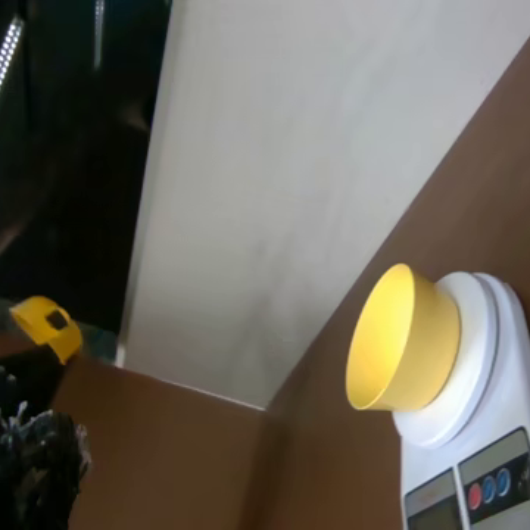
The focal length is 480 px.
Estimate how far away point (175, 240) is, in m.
0.829
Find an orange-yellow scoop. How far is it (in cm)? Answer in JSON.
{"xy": [421, 346], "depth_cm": 32.8}
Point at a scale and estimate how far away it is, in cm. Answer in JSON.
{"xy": [470, 435], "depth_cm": 32.2}
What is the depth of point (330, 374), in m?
0.768
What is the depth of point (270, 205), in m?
0.740
